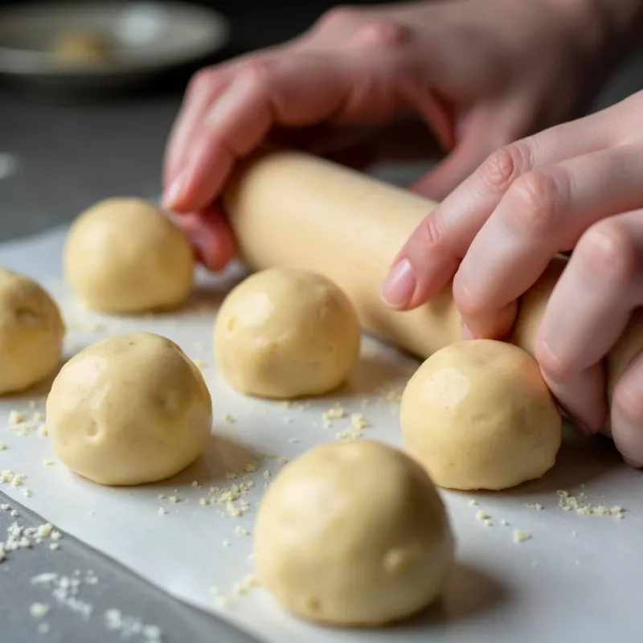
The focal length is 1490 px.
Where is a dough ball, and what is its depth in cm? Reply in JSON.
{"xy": [353, 536], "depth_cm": 30.4}
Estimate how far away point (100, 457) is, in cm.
35.1
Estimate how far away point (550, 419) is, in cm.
35.2
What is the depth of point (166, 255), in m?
0.442
